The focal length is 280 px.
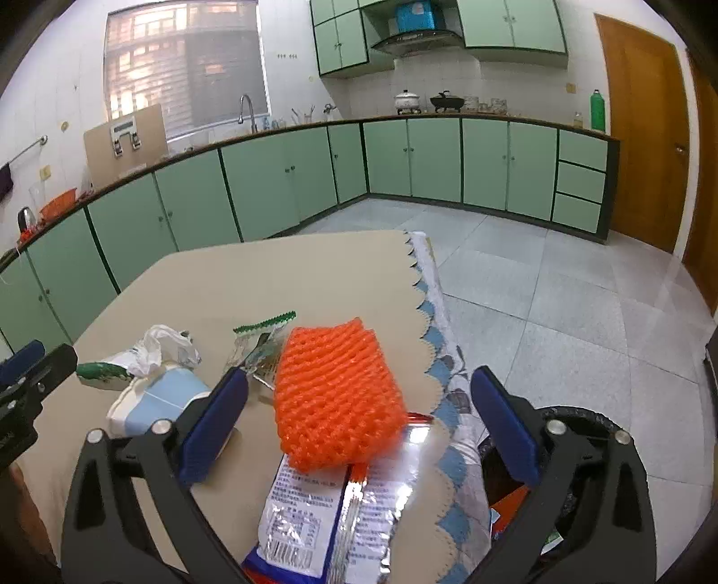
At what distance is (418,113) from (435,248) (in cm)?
120.7

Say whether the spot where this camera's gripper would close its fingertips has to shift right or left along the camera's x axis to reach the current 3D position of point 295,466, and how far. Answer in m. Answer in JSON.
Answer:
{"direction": "left", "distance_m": 0.034}

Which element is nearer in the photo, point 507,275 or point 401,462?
point 401,462

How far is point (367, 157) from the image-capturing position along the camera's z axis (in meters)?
2.286

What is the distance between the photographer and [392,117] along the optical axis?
1.931 meters

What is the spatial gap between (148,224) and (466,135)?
2.135m

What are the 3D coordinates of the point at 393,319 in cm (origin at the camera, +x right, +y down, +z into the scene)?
(3.0, 2.3, 24.9)

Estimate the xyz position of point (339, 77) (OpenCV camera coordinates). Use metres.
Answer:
(-0.239, -2.326, 2.288)

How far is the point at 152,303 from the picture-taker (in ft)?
1.110

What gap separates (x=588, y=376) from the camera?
25.49 inches

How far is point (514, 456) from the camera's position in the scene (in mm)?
68

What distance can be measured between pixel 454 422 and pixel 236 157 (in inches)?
69.71

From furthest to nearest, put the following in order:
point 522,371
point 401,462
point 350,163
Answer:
point 350,163 > point 522,371 > point 401,462

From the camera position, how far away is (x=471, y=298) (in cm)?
108.3

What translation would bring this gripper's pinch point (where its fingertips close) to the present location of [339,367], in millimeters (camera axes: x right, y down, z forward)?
(-14, 7, 29)

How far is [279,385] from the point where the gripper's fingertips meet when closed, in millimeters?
57

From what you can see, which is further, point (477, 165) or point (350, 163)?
point (350, 163)

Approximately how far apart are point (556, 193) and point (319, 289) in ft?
6.282

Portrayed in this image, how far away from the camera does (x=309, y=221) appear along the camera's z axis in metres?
2.074

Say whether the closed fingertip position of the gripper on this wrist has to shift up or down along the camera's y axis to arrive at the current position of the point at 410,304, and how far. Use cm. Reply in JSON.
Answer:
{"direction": "up", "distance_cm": 2.7}

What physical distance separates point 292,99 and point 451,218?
71.49 inches

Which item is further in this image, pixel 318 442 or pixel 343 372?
pixel 343 372

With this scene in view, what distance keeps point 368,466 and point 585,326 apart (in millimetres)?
1132

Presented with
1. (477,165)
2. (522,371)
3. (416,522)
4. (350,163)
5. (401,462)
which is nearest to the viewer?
(416,522)

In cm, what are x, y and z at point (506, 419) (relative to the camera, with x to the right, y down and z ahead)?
(4.9, 4.2, 7.7)

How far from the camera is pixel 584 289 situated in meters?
1.011

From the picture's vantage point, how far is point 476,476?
0.122 m
